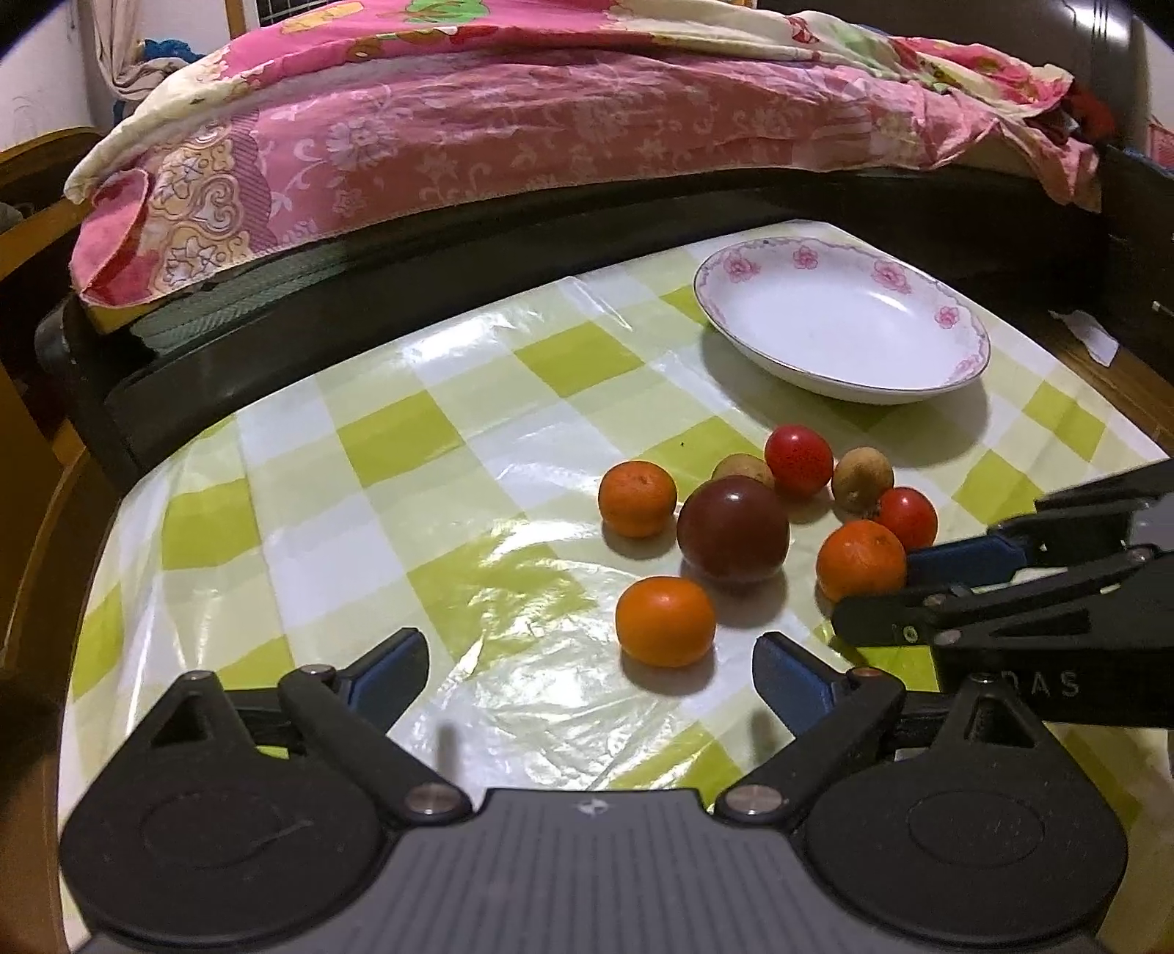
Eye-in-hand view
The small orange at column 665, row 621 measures 34 mm across.
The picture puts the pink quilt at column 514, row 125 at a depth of 290 mm.
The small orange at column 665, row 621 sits 168 mm from the camera.
